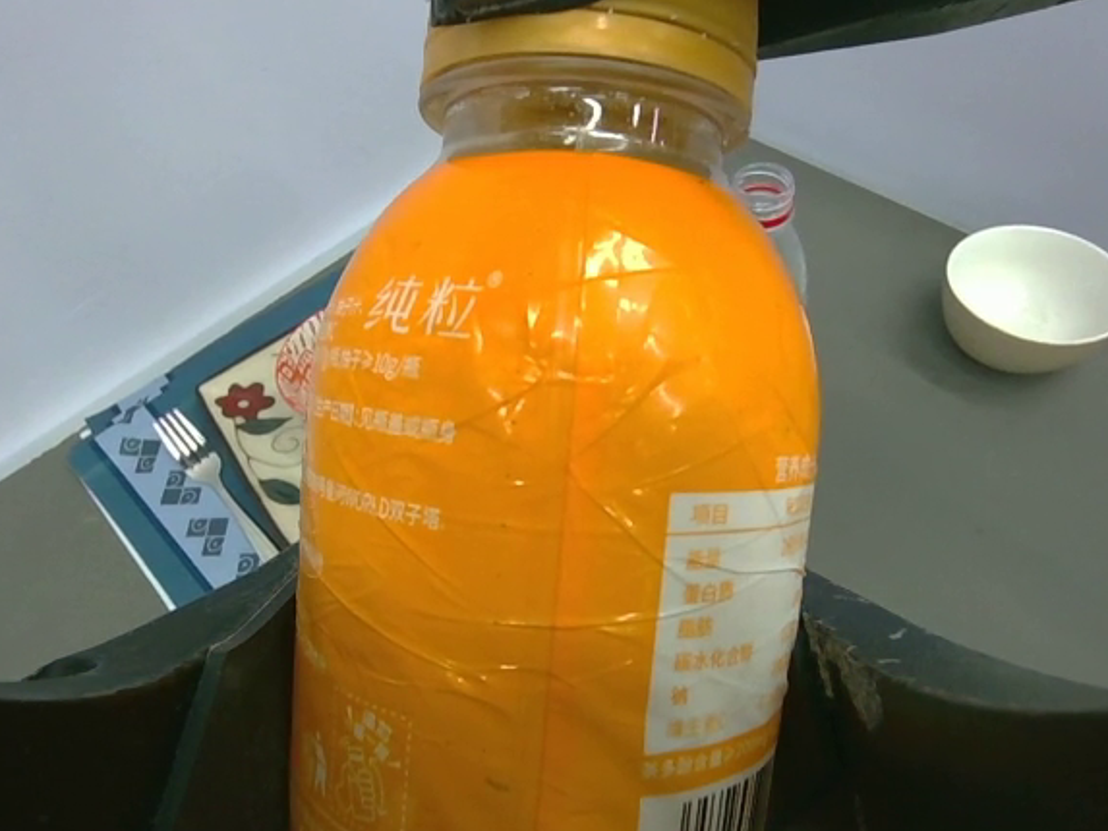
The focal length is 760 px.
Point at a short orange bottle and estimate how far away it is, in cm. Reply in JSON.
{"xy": [561, 455], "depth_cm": 7.1}
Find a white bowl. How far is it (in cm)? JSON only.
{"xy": [1033, 296], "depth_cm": 55.2}
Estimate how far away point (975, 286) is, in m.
0.557
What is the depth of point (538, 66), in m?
0.078
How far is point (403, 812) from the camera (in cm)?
7.7
